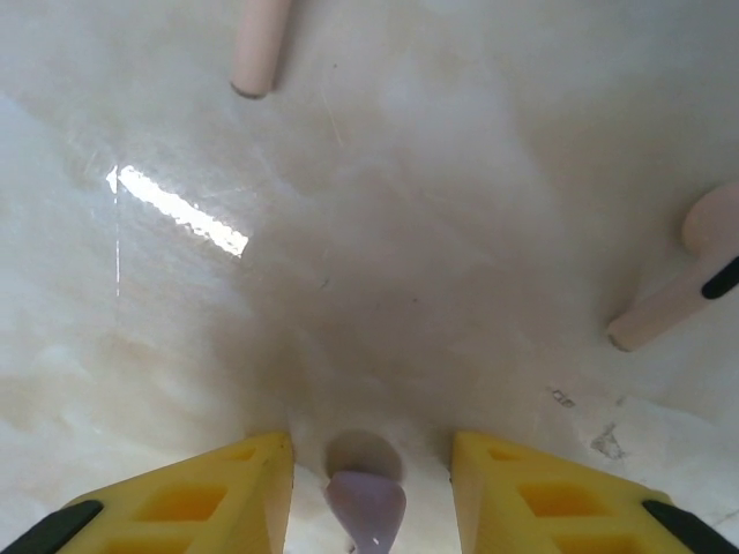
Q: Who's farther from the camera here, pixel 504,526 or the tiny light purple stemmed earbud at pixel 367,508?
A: the tiny light purple stemmed earbud at pixel 367,508
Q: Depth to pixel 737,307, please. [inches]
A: 3 in
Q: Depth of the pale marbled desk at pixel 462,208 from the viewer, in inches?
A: 3 in
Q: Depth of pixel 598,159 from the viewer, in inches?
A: 3 in
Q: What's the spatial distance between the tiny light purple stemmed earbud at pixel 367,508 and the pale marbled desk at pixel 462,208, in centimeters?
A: 6 cm
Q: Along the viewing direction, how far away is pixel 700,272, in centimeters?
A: 7 cm
